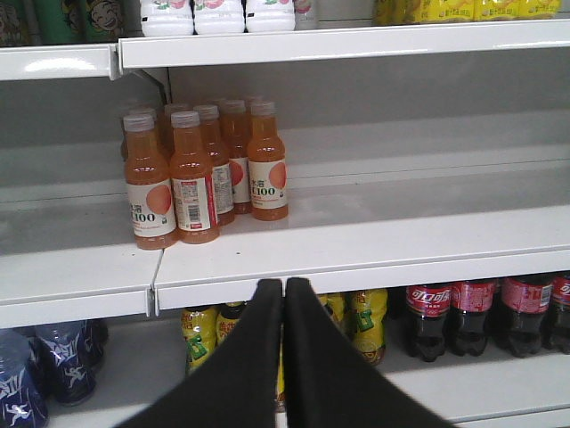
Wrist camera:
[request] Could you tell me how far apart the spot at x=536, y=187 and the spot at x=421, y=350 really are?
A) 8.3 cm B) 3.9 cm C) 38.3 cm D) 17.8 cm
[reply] C
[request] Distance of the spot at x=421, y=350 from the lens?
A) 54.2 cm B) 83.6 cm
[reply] B
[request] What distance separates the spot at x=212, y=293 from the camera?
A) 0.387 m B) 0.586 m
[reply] B
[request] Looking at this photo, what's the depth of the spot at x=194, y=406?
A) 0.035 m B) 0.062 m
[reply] B
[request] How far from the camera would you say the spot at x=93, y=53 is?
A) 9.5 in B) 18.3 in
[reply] B
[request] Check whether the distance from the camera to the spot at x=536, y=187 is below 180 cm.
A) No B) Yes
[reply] B
